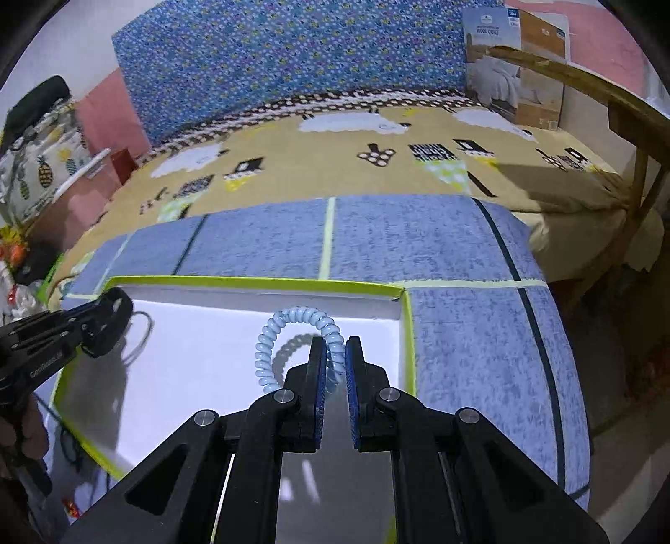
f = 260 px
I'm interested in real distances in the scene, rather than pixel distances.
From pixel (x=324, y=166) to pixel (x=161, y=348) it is 0.442 meters.
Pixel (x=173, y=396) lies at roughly 0.143 meters from the camera.
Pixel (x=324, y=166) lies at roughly 0.484 meters from the camera.
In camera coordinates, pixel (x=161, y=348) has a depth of 0.169 meters.
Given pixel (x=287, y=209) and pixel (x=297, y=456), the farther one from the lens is pixel (x=287, y=209).
